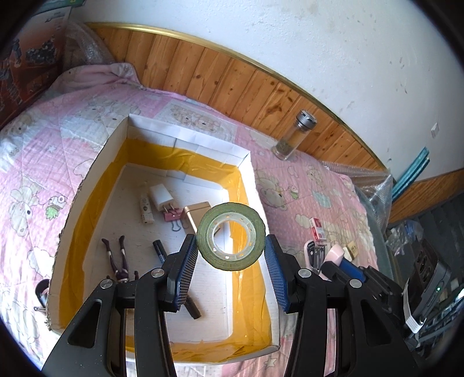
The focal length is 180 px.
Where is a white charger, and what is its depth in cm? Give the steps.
Location: (161, 197)
Edges: (152, 203), (169, 192)
Apparent size = √((169 - 152)² + (203 - 192)²) = 20 px
Real size ≈ 3.4 cm
Distance = focal length × real size / apparent size = 180 × 3.4 / 20 = 30.6 cm
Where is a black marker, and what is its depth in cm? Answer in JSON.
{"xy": [192, 308], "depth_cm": 21.3}
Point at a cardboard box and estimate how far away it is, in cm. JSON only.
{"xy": [188, 136], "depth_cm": 27.3}
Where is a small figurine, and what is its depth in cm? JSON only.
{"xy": [121, 275], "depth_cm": 19.5}
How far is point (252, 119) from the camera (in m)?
0.633
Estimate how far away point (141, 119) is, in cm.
24.0
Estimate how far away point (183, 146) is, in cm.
29.1
